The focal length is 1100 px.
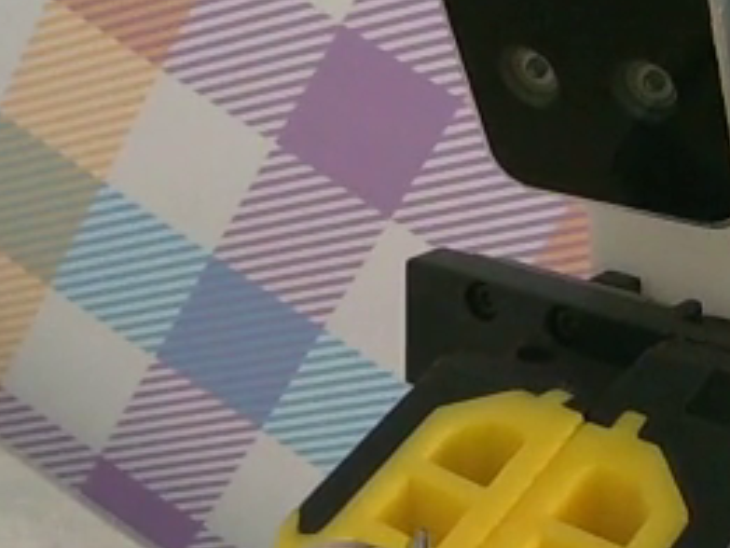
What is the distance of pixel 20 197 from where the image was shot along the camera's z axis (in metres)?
0.752

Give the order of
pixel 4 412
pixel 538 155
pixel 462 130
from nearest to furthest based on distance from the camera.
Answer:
pixel 538 155 → pixel 462 130 → pixel 4 412

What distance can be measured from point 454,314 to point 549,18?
0.059 m

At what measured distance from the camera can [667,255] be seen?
169 millimetres

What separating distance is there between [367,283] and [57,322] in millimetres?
225

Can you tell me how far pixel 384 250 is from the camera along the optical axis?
69.4cm

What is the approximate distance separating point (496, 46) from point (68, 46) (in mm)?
616

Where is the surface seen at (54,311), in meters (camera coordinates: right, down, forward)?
(-0.213, 0.025, 0.769)

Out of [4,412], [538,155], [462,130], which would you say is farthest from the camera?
[4,412]

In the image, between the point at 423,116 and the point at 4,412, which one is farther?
the point at 4,412

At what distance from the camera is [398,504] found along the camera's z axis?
0.461 feet

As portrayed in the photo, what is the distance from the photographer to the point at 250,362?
73.9 centimetres

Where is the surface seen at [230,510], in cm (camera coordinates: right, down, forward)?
(-9.1, 16.2, 77.2)

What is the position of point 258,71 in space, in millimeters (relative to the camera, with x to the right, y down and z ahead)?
(-66, -127, 684)

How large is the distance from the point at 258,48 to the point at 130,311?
7.97 inches

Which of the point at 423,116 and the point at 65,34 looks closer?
the point at 423,116

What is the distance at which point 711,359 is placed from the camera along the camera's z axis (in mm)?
145

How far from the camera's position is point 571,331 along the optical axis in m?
0.166

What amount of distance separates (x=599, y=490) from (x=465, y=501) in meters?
0.017

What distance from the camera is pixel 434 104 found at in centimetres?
66.1

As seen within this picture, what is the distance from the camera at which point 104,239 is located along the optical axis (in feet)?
2.438

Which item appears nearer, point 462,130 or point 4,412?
point 462,130

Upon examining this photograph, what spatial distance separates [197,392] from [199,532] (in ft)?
0.341
